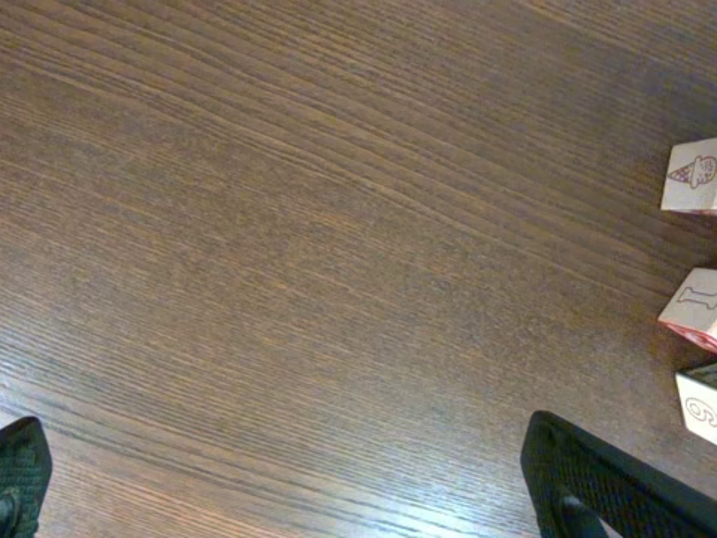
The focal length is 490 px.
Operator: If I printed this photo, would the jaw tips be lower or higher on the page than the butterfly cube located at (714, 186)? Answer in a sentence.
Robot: The jaw tips are lower in the photo.
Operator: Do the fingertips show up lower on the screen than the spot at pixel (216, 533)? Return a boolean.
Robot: False.
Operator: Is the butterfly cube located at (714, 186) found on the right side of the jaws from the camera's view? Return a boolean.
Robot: True
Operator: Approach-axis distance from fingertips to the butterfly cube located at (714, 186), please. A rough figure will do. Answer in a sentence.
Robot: The axial distance from the jaws to the butterfly cube located at (714, 186) is 13 cm.
